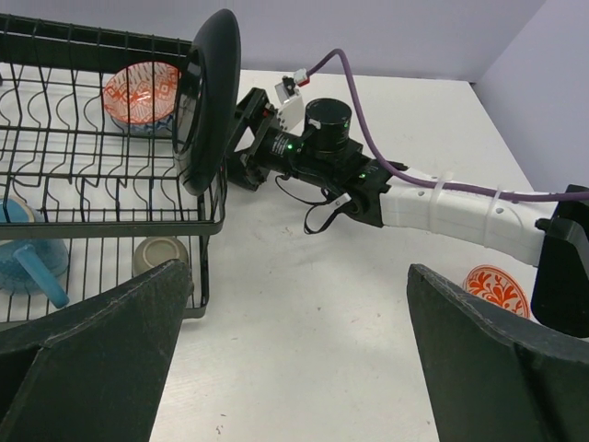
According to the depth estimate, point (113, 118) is 58.9 centimetres from the camera.
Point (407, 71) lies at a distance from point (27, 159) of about 75.8 centimetres.
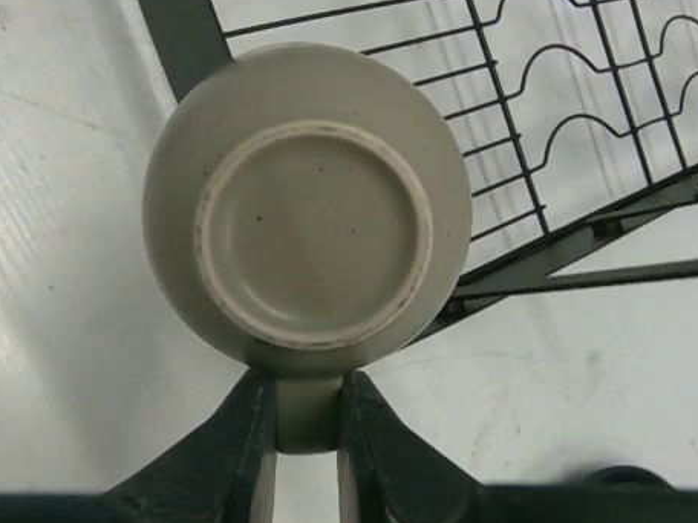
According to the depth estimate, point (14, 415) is 20.9 centimetres from the camera.
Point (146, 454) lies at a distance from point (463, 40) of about 23.6 centimetres.
